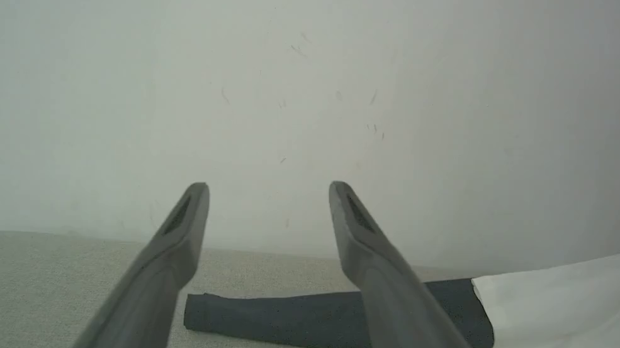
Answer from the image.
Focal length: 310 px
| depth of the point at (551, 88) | 594 mm. |
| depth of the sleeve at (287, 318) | 329 mm. |
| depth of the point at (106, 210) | 546 mm. |
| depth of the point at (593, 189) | 709 mm. |
